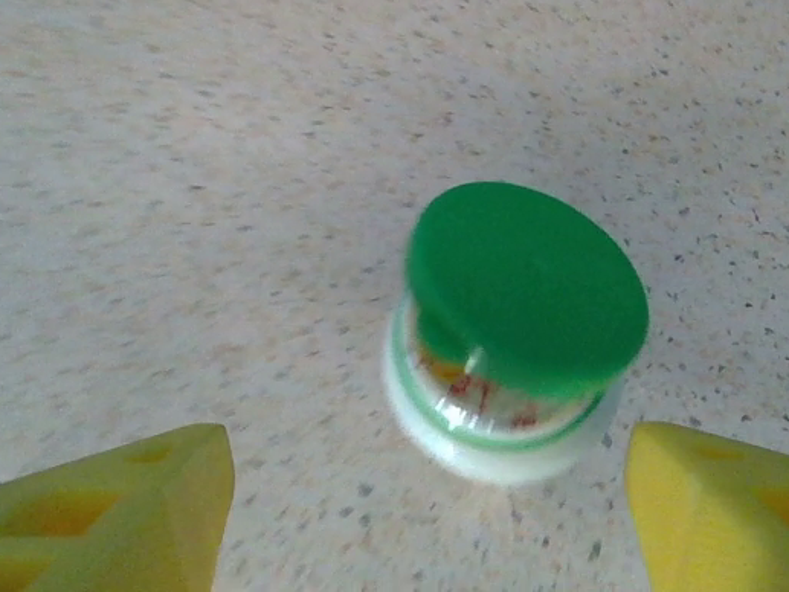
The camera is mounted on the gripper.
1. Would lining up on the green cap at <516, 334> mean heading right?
Yes.
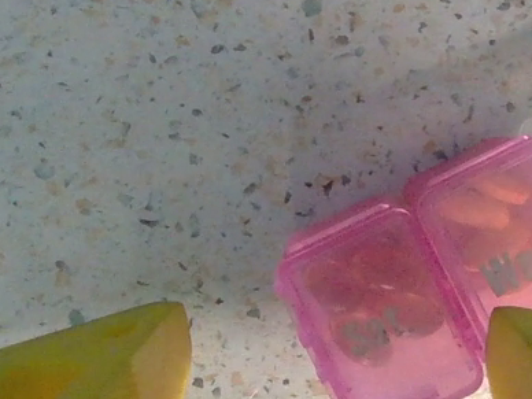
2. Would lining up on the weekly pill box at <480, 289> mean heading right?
Yes.
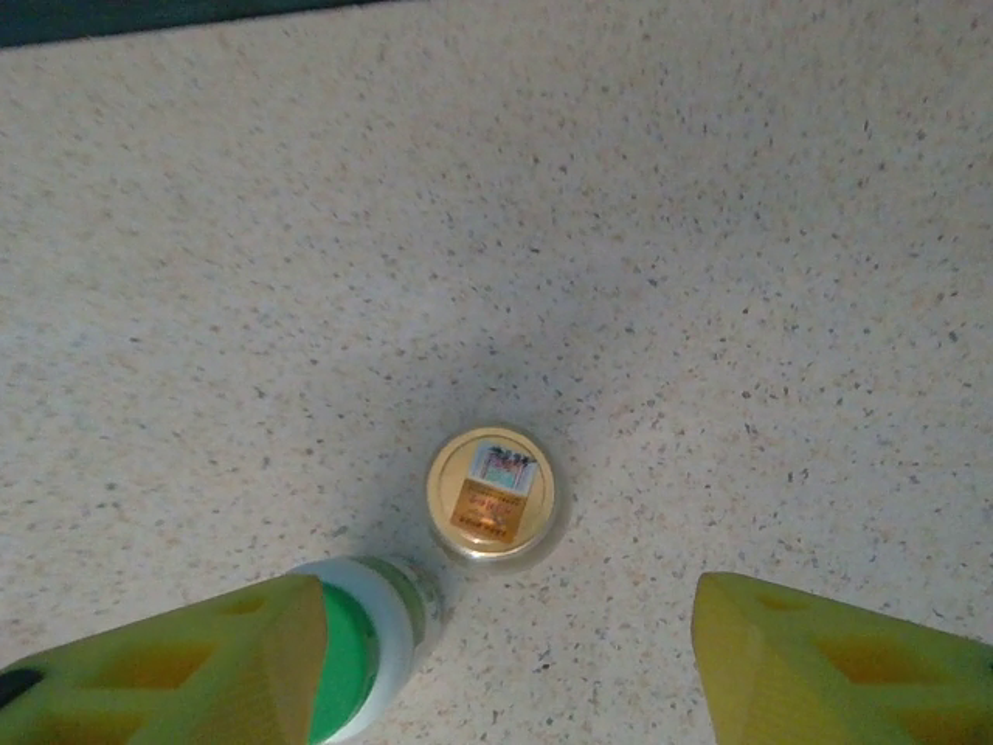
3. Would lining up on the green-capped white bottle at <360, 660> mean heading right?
No.
